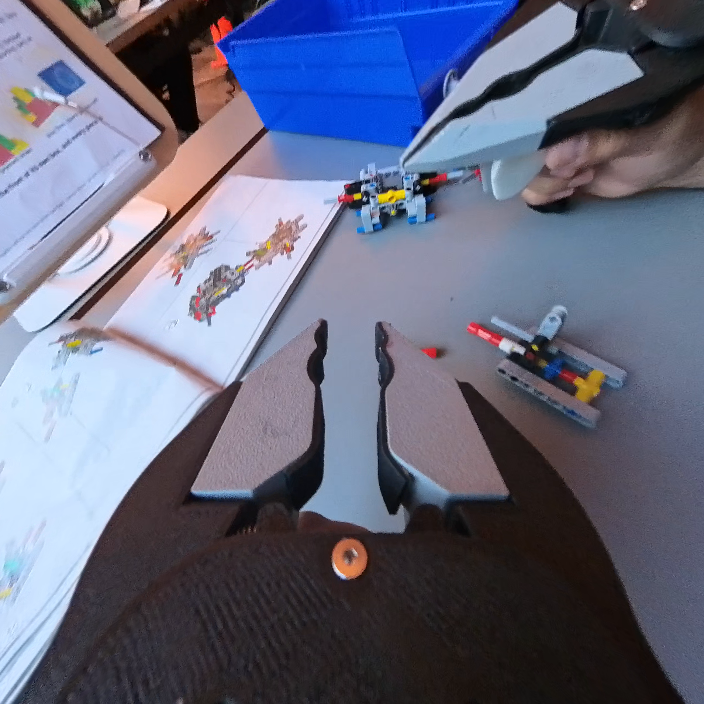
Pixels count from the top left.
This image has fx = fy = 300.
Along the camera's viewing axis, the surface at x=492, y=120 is 140 millimetres out.
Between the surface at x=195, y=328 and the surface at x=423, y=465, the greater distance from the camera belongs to the surface at x=195, y=328.
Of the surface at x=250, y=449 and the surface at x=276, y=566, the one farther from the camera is the surface at x=250, y=449.
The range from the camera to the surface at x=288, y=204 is 337 millimetres.
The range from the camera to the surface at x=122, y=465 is 217 millimetres.
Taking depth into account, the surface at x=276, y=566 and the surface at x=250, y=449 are 29 millimetres apart.
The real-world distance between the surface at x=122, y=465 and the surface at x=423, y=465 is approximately 243 millimetres.
